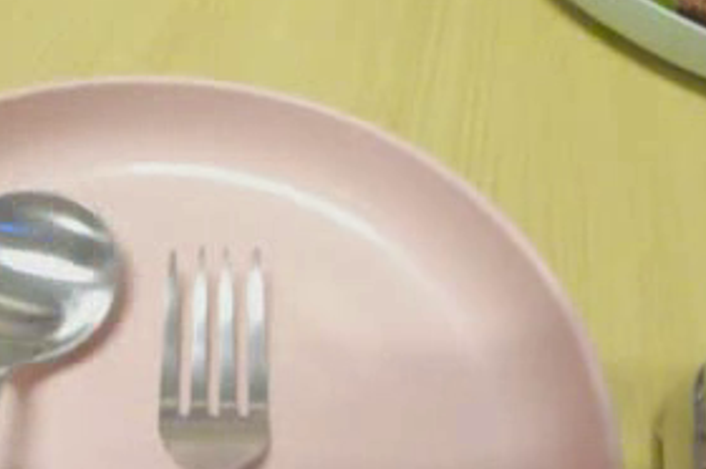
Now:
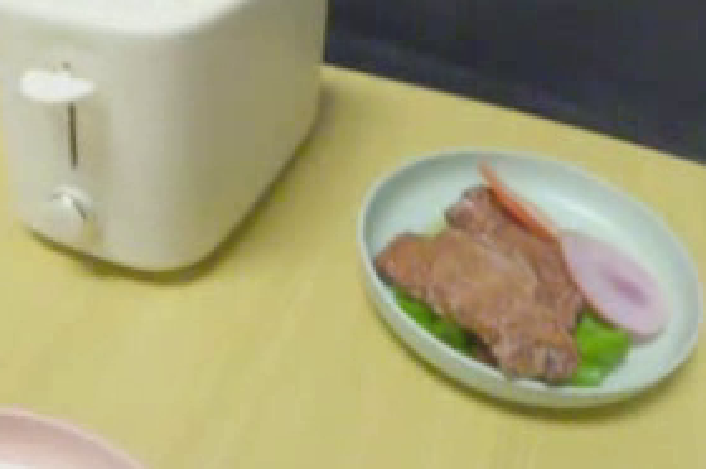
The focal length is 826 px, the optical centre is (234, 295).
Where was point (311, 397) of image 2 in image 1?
[522, 84]
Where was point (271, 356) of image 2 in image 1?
[454, 44]
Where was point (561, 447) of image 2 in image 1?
out of view
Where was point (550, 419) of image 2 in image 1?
out of view
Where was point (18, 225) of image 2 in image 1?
out of view
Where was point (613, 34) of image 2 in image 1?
out of view
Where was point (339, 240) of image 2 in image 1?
out of view
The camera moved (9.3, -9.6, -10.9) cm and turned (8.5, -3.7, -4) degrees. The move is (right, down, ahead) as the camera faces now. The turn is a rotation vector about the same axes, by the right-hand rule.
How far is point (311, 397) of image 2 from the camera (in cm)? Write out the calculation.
In image 1: (522, 84)
Lens distortion: too large to triangulate
Estimated depth ≈ 39.7 cm
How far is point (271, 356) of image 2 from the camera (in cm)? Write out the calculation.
In image 1: (454, 44)
Lens distortion: too large to triangulate
Estimated depth ≈ 41.7 cm
